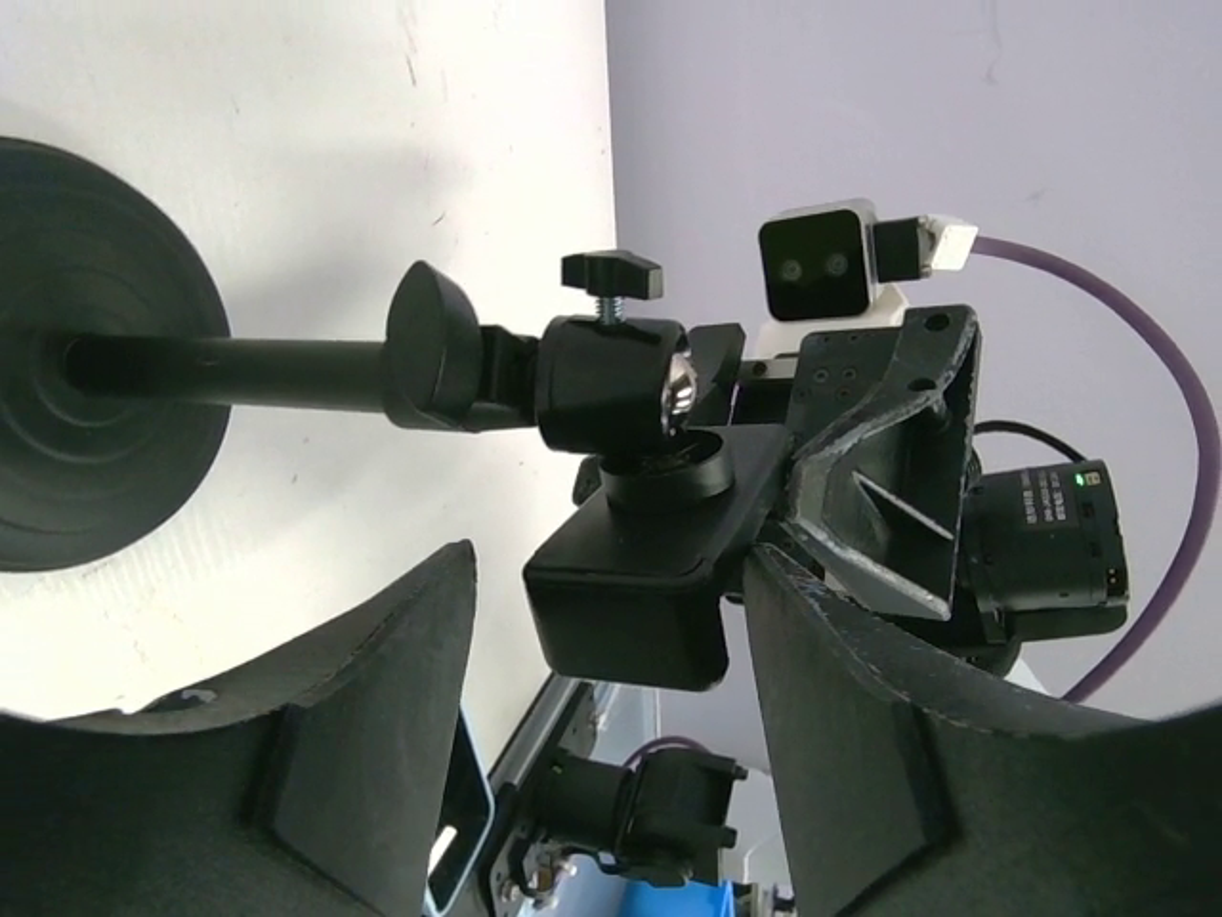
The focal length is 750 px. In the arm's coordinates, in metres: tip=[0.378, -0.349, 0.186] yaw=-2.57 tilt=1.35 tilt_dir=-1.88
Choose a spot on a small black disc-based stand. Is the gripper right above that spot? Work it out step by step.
Small black disc-based stand: pixel (96, 469)
Where the gripper would land: (32, 502)
Error right in the image ≈ 0.019 m
Error up in the image ≈ 0.004 m
Image right, in the arm's axes = (cos(yaw), sin(yaw)) = (cos(-2.57), sin(-2.57)) = (-0.841, -0.541)
Image up, in the arm's axes = (-sin(yaw), cos(yaw)) = (0.541, -0.841)
Move = error right * image right + error up * image up = 0.019 * (-0.841, -0.541) + 0.004 * (0.541, -0.841) = (-0.014, -0.014) m
Goal = tip + move = (0.378, -0.349) + (-0.014, -0.014) = (0.364, -0.363) m
Distance to move = sqrt((-0.014)^2 + (-0.014)^2) = 0.01980 m
Lined up (within 0.02 m)? 0.01980 < 0.02, so yes
